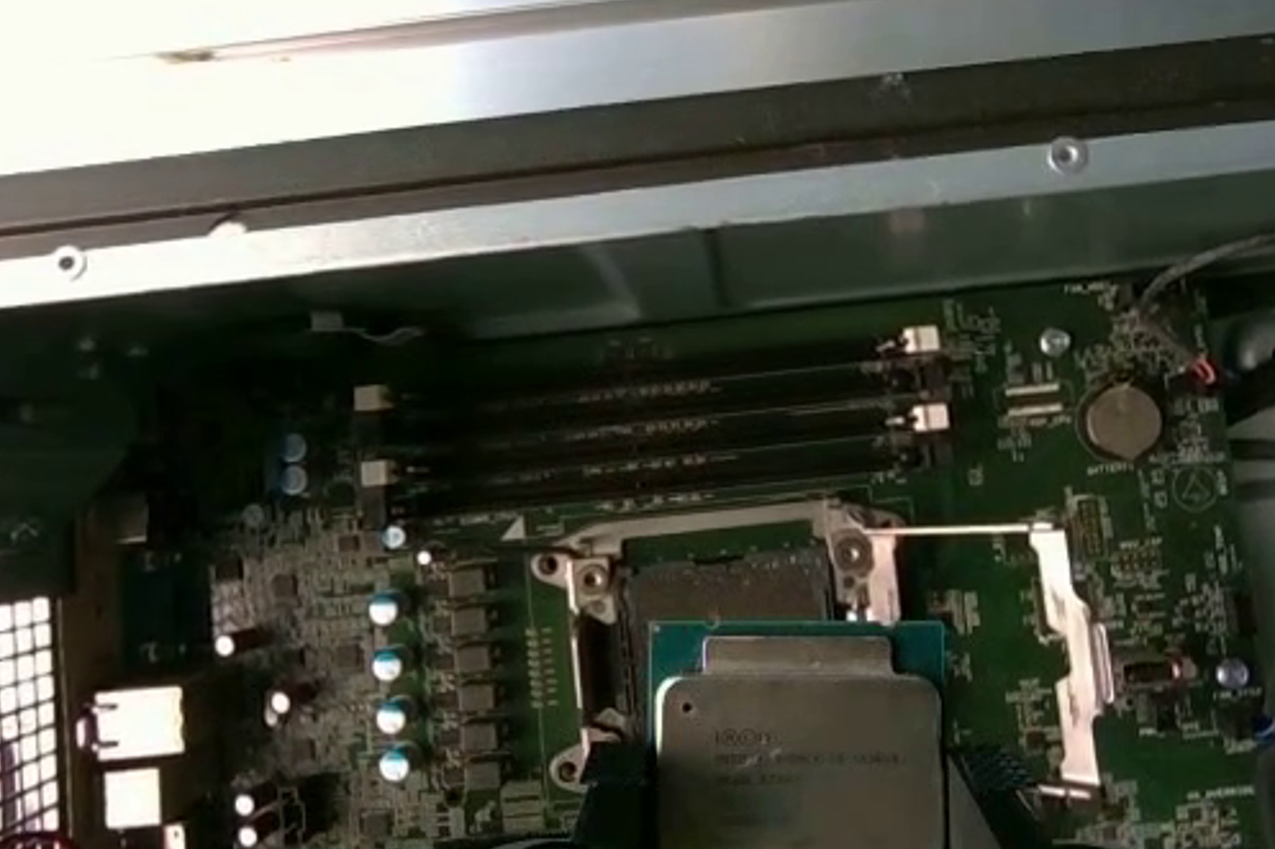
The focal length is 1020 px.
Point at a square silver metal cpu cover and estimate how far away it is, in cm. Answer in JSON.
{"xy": [801, 775], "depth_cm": 14.5}
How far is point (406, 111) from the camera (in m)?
0.31
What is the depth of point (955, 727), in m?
0.27
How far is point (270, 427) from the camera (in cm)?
28.7
